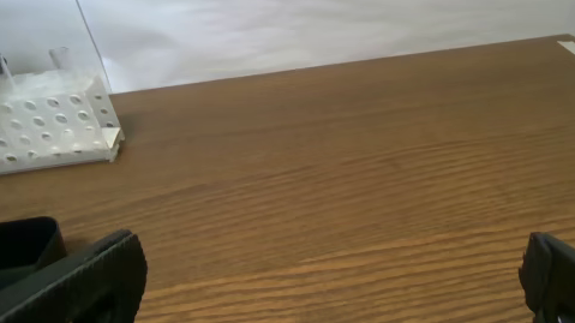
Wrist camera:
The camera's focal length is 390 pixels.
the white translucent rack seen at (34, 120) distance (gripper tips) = 17.6 inches.
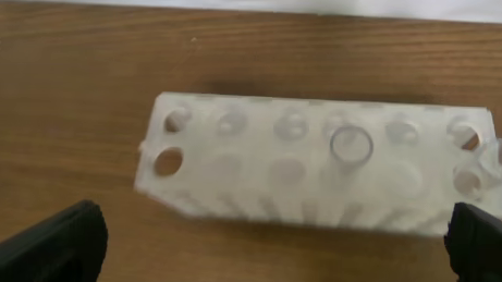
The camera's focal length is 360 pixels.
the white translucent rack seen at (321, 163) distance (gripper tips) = 3.6 inches.
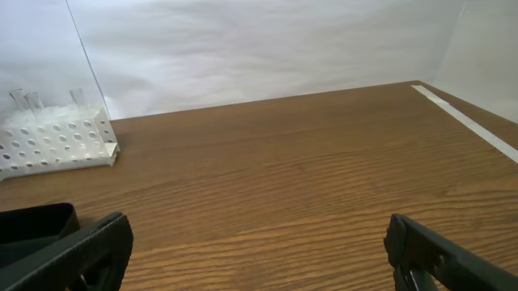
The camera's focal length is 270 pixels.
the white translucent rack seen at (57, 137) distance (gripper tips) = 17.6 inches.
